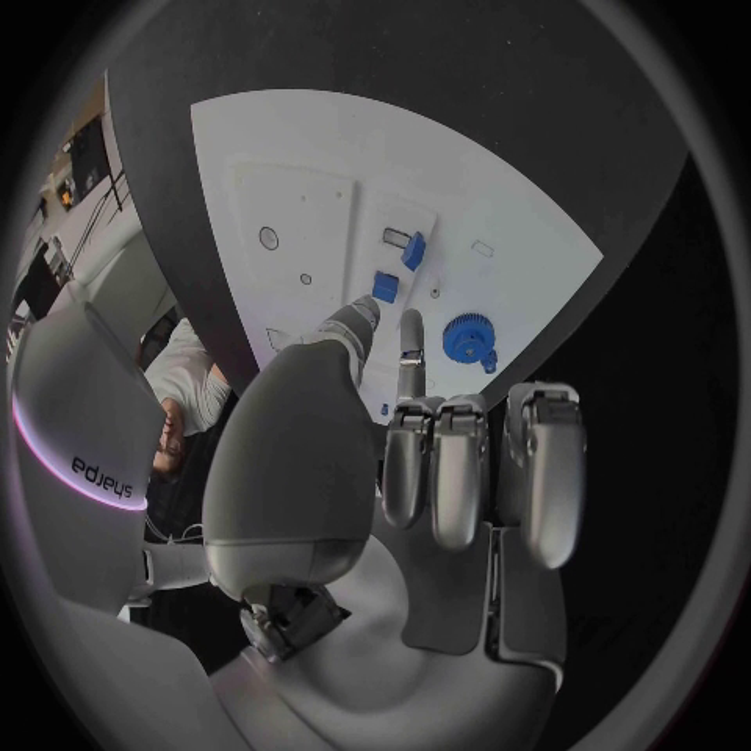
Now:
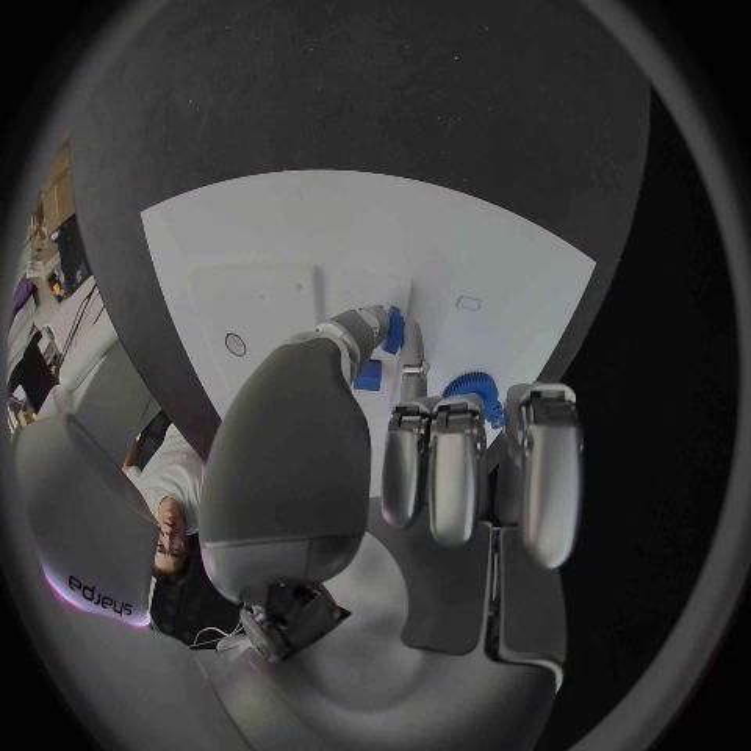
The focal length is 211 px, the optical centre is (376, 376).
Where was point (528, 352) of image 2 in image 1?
[529, 313]
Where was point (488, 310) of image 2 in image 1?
[500, 261]
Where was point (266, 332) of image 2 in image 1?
[300, 230]
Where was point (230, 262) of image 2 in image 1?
[276, 162]
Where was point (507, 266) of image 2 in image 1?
[522, 229]
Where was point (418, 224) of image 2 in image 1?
[451, 168]
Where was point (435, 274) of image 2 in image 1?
[458, 215]
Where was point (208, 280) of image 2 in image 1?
[251, 175]
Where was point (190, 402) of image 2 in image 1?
[207, 295]
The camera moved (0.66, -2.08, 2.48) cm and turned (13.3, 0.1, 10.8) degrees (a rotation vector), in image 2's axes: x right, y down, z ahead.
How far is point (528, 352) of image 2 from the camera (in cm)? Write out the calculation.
Match in image 1: (529, 313)
Lens distortion: too large to triangulate
Depth by eye ≈ 17.5 cm
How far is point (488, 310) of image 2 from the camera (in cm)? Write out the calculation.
Match in image 1: (500, 261)
Lens distortion: too large to triangulate
Depth by eye ≈ 15.3 cm
